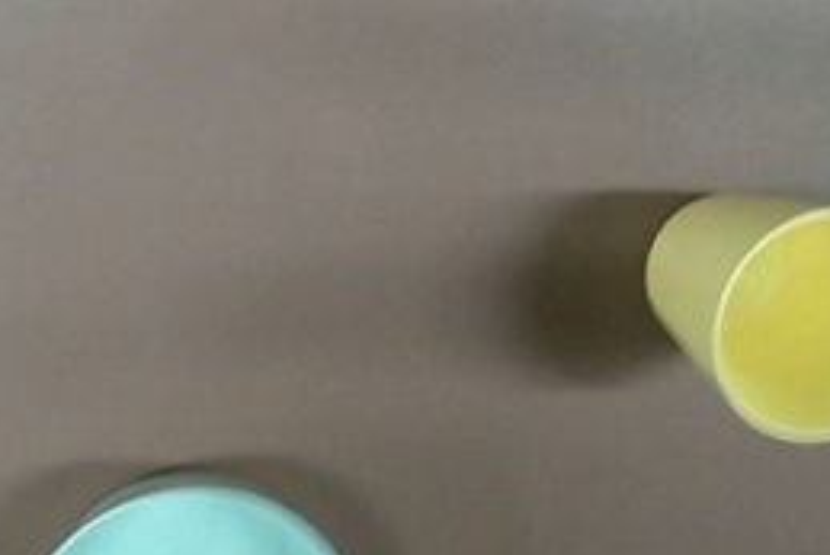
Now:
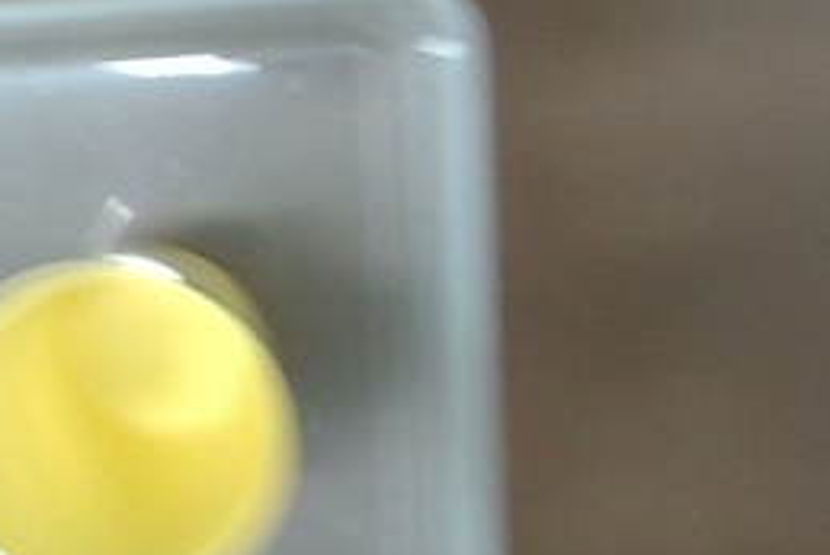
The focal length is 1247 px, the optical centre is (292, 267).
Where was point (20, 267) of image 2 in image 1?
out of view
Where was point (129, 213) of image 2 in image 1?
out of view
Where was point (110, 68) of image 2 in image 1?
out of view
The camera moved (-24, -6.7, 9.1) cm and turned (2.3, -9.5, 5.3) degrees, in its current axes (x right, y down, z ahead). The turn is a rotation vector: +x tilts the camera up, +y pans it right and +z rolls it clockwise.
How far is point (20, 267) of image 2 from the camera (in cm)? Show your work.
Same point in image 1: out of view, so can't triangulate
Estimated depth ≈ 34.8 cm
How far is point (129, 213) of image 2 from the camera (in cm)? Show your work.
Same point in image 1: out of view, so can't triangulate
Estimated depth ≈ 34.4 cm
